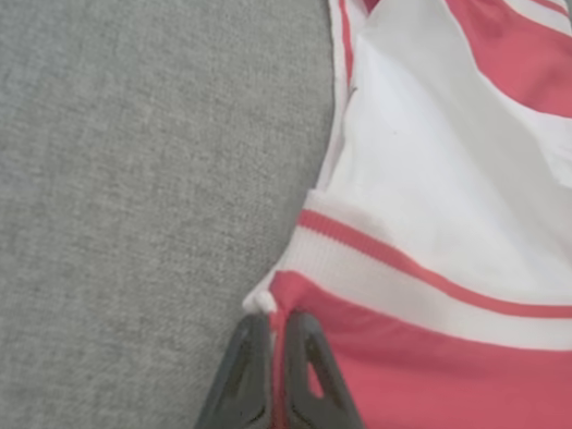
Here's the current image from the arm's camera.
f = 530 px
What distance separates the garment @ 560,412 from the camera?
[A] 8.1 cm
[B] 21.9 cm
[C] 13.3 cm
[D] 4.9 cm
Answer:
C
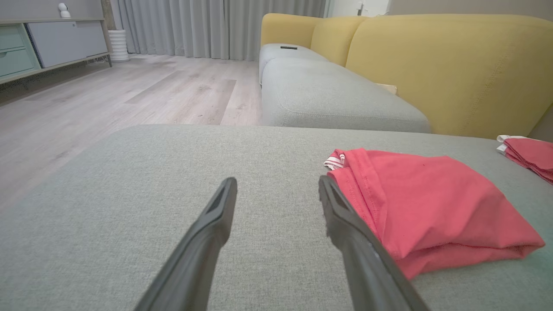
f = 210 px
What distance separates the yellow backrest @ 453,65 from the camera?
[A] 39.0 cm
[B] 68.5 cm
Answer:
B
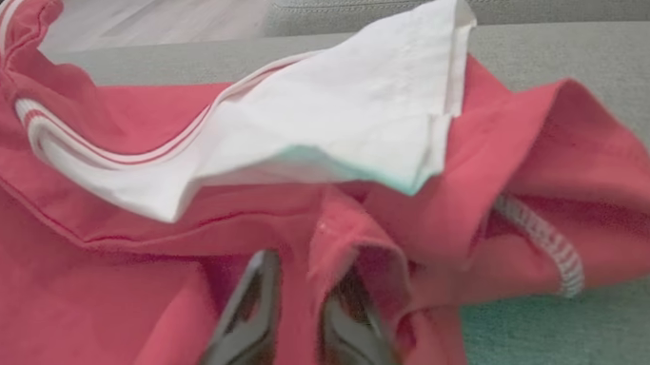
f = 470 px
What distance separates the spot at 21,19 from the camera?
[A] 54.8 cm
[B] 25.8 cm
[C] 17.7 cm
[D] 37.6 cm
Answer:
C
